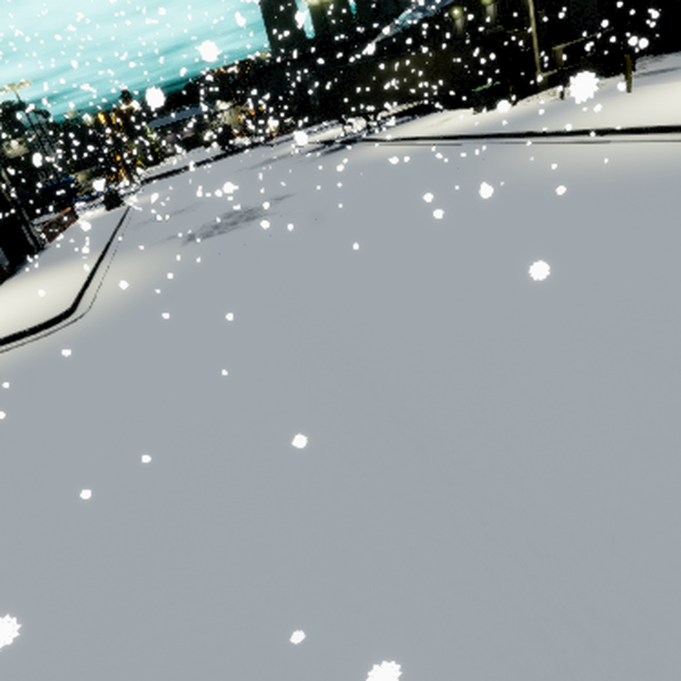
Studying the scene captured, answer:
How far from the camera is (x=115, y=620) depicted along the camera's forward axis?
15.2 feet

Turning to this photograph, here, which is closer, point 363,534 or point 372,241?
point 363,534

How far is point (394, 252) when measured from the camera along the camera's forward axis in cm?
1253

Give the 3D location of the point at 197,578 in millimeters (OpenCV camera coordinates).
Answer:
(-1227, 2046, 4804)

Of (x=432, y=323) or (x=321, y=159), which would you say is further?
(x=321, y=159)

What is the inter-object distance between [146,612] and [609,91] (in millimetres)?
25067

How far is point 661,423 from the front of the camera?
4954 millimetres

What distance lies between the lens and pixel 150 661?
4.09m

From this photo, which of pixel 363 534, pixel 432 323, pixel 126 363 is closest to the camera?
pixel 363 534

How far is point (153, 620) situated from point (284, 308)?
7254 millimetres

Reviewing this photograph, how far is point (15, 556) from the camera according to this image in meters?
5.95

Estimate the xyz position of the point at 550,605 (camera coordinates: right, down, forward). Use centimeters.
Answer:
(136, 172, 359)

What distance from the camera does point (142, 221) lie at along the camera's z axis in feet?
112

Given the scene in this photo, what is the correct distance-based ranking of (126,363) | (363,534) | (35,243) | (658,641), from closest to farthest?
(658,641)
(363,534)
(126,363)
(35,243)

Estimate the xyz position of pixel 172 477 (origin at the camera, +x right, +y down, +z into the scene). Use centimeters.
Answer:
(-193, 159, 653)

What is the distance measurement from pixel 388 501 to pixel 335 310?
218 inches

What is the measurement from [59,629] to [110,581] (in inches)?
21.6

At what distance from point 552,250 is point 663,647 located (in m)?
7.53

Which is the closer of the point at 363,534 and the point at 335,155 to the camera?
the point at 363,534

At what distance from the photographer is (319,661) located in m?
3.69

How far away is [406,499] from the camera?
497cm

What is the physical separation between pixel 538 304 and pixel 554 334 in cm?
101

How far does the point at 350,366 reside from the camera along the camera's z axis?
25.8 feet
